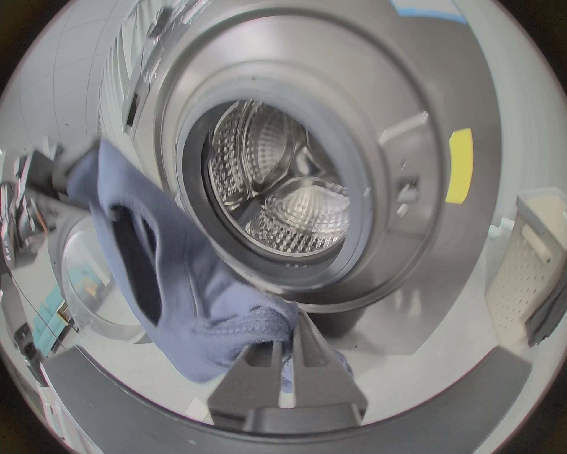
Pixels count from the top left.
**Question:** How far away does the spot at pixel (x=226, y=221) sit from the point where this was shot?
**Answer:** Its depth is about 35.1 cm.

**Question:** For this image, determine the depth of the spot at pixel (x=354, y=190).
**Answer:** The depth is 13.0 cm.

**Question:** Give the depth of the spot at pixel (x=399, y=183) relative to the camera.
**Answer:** 11.1 cm or so.

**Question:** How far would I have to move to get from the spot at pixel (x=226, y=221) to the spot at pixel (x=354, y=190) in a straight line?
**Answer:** roughly 29.8 cm

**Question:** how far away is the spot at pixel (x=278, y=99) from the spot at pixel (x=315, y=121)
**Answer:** Just about 3.8 cm.

